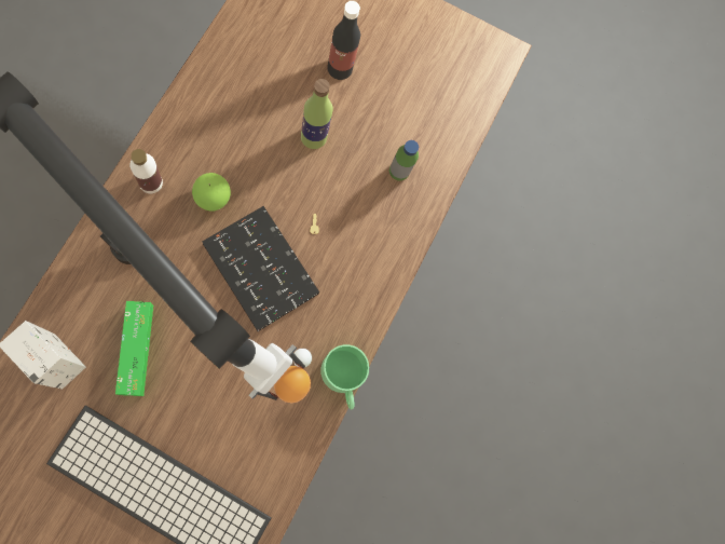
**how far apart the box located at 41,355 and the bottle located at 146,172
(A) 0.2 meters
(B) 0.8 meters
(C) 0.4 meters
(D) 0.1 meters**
(C) 0.4 meters

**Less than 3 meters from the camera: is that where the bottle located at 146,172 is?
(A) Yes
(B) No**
(A) Yes

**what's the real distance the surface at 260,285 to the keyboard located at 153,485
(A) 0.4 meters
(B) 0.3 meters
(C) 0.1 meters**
(A) 0.4 meters

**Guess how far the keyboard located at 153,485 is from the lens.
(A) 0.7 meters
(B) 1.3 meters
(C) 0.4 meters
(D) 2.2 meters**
(B) 1.3 meters

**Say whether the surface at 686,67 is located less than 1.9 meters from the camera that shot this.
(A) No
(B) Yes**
(A) No

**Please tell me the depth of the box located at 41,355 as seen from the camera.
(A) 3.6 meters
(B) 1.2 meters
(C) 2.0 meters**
(B) 1.2 meters

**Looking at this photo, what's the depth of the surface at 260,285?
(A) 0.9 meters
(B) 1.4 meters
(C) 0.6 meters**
(B) 1.4 meters

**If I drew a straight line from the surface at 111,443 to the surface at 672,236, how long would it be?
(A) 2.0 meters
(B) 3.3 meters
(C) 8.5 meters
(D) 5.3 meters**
(A) 2.0 meters

